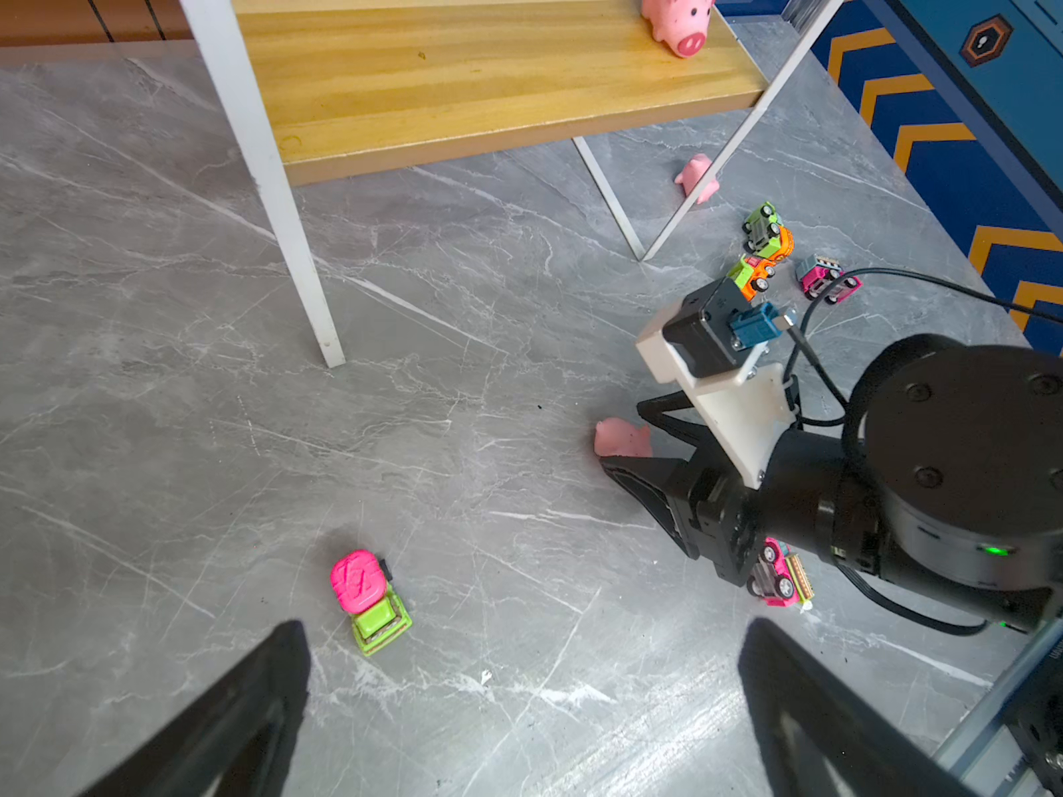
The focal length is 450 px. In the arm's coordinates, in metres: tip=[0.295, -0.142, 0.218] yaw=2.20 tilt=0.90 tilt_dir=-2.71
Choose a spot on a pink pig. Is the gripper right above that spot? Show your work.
Pink pig: at (671, 31)
Where the gripper would land: (445, 615)
Offset right in the picture ≈ 0.091 m
Offset up in the picture ≈ 0.278 m
Picture right, in the arm's axes = (cos(yaw), sin(yaw)) = (cos(2.20), sin(2.20)) = (-0.589, 0.808)
Picture up, in the arm's axes = (-sin(yaw), cos(yaw)) = (-0.808, -0.589)
Move = offset right · picture right + offset up · picture up = 0.091 · (-0.589, 0.808) + 0.278 · (-0.808, -0.589) = (-0.278, -0.090) m
New position = tip + move = (0.295, -0.142) + (-0.278, -0.090) = (0.017, -0.232) m
Length of the move = √((-0.278)² + (-0.090)²) = 0.292 m
Lined up (within 0.02 m)? 0.292 ≥ 0.02, so no
